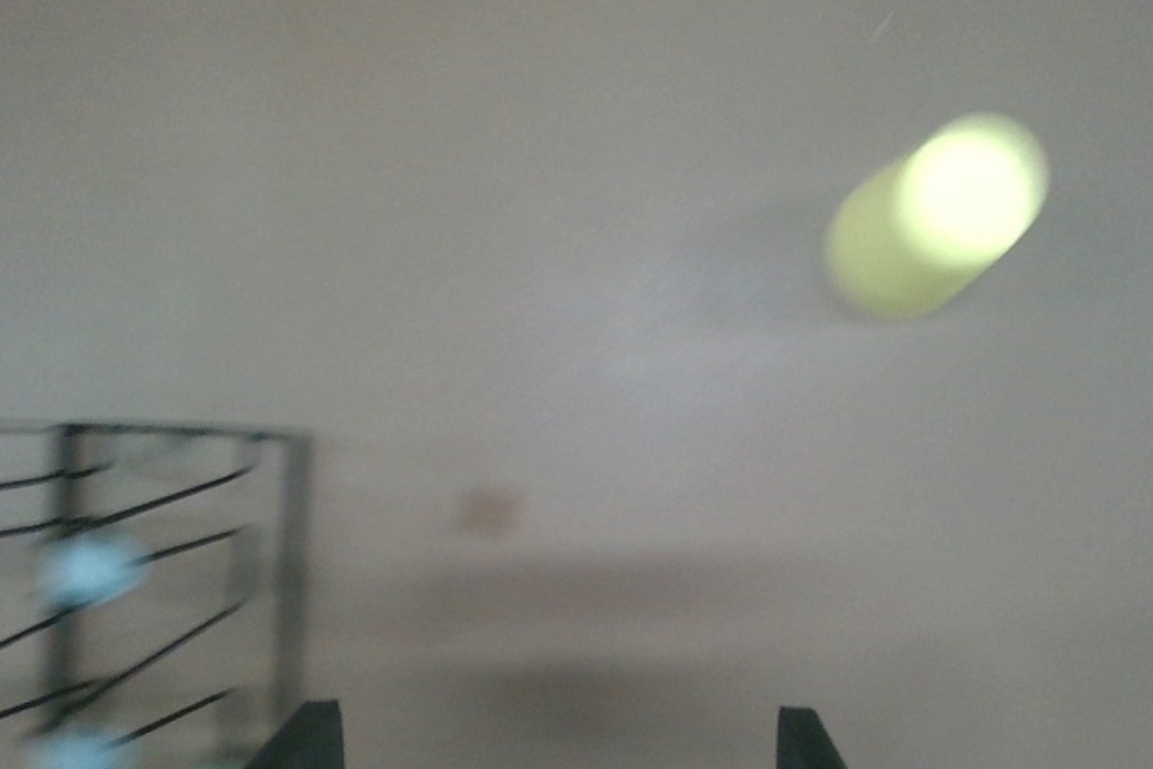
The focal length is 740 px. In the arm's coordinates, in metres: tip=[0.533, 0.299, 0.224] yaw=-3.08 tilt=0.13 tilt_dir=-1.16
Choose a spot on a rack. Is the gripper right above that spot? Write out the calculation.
Rack: at (153, 584)
Spot straight below the gripper: (611, 569)
Gap right in the image ≈ -0.251 m
Gap up in the image ≈ -0.007 m
Image right, in the arm's axes = (cos(yaw), sin(yaw)) = (cos(-3.08), sin(-3.08)) = (-0.998, -0.062)
Image up, in the arm's axes = (-sin(yaw), cos(yaw)) = (0.062, -0.998)
Move = gap right × image right + gap up × image up = -0.251 × (-0.998, -0.062) + (-0.007) × (0.062, -0.998) = (0.250, 0.023) m
Goal = tip + move = (0.533, 0.299) + (0.250, 0.023) = (0.783, 0.322) m
Distance to move = √(0.250² + 0.023²) = 0.251 m
Lined up (within 0.02 m)? 0.251 ≥ 0.02, so no
